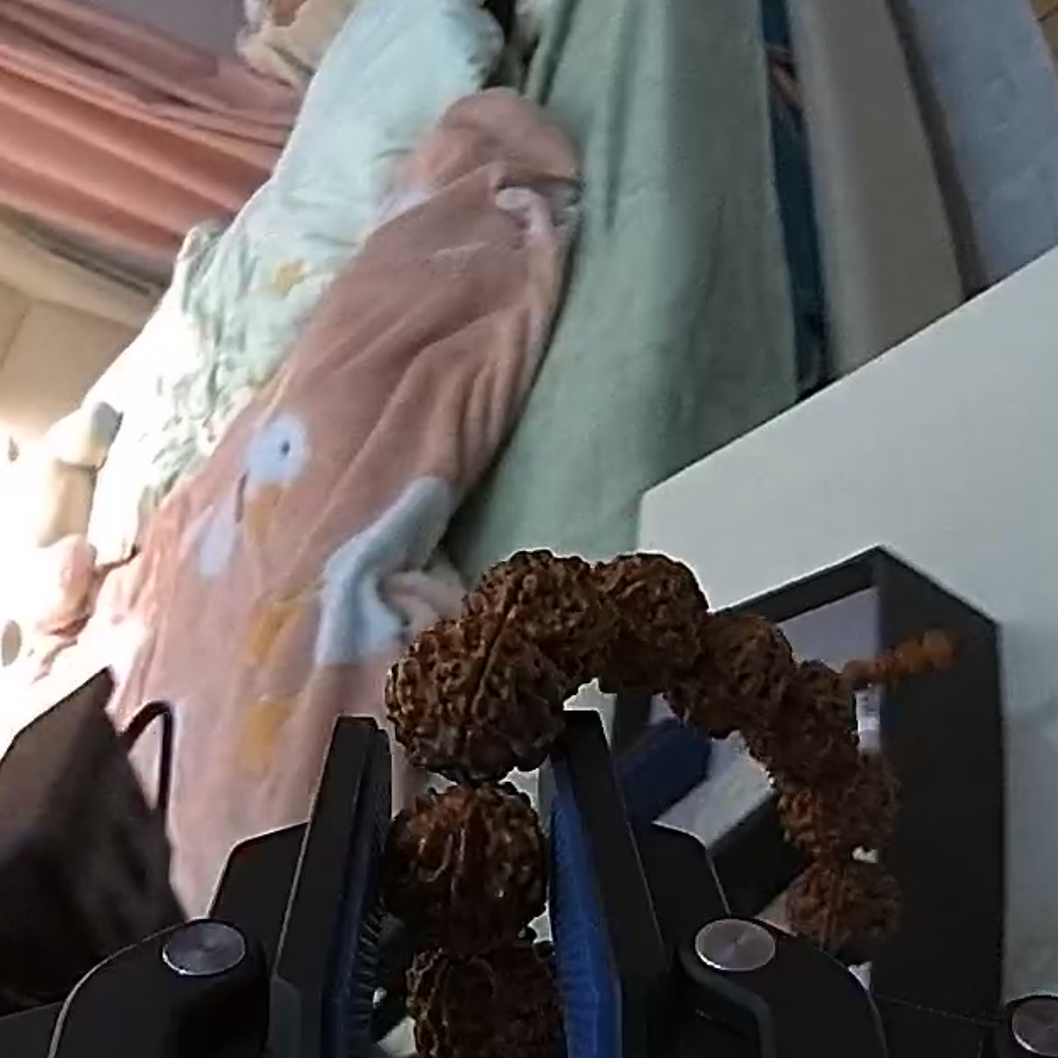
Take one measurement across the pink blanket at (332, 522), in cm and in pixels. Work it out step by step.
True size: about 45.9 cm
Edges: (175, 742), (575, 184)
Apparent size = sqrt((575 - 175)^2 + (742 - 184)^2) = 687 px
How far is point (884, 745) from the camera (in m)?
0.211
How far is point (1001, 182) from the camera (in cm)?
92.5
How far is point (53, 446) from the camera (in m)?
1.686
